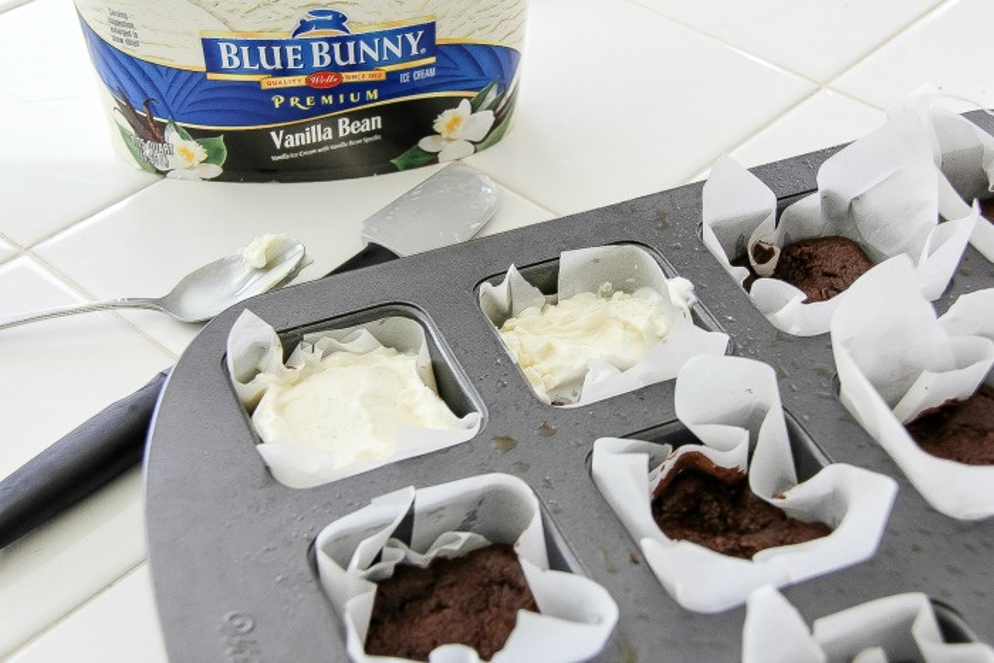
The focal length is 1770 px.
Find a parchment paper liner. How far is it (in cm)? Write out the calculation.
Location: (729, 439)
Opposite edges: (601, 439), (876, 544)
Size in the image = sqrt((876 - 601)^2 + (544 - 439)^2) = 294 px
Physical size ≈ 8.5 cm
Depth = focal length * physical size / size in the image = 1770 * 8.5 / 294 = 51.2 cm
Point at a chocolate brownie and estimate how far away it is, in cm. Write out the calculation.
Location: (723, 511)
Opposite edges: (656, 487), (825, 535)
Size in the image = sqrt((825 - 656)^2 + (535 - 487)^2) = 176 px
Physical size ≈ 5.2 cm
Depth = focal length * physical size / size in the image = 1770 * 5.2 / 176 = 52.3 cm
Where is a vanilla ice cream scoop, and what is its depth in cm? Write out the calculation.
Location: (352, 405)
Opposite edges: (252, 418), (443, 401)
Size in the image = sqrt((443 - 252)^2 + (418 - 401)^2) = 192 px
Physical size ≈ 6.0 cm
Depth = focal length * physical size / size in the image = 1770 * 6.0 / 192 = 55.3 cm
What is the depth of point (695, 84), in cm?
73.8
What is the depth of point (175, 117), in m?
0.64
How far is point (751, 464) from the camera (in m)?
0.53
